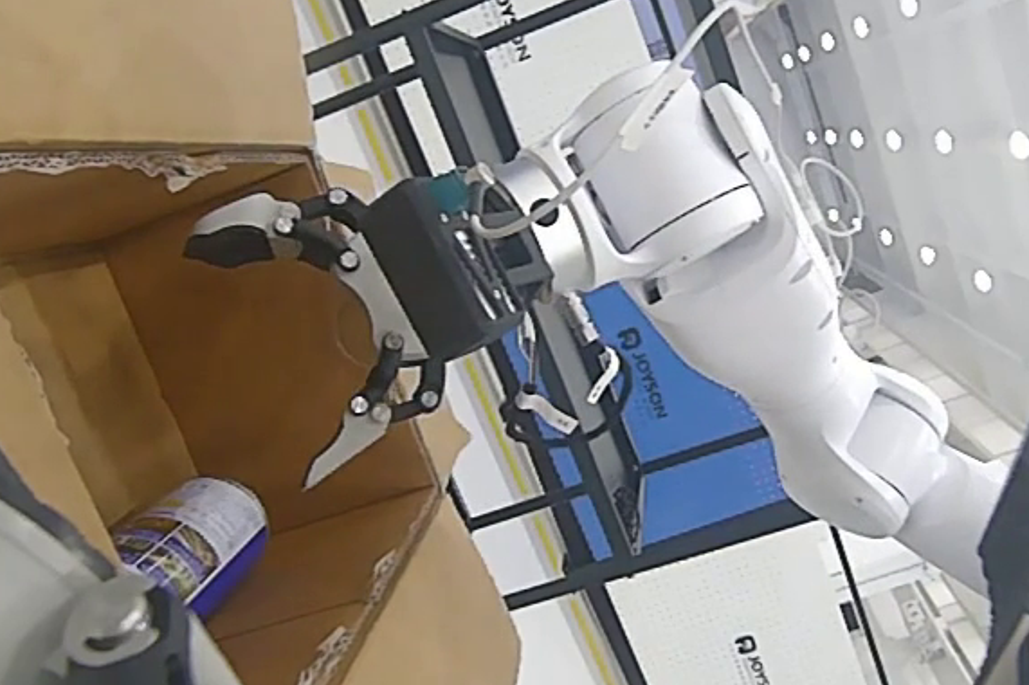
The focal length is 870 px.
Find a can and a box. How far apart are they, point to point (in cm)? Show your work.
Can: pixel (191, 541), depth ≈ 43.8 cm
Box: pixel (420, 678), depth ≈ 42.2 cm
Difference across the image ≈ 13.7 cm
Depth difference = 43.8 - 42.2 = 1.6 cm
Total distance = √(difference across the image² + depth difference²) = √(13.7² + 1.6²) = 13.8 cm
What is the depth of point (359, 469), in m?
0.553
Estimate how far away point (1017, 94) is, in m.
5.681
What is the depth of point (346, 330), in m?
0.541
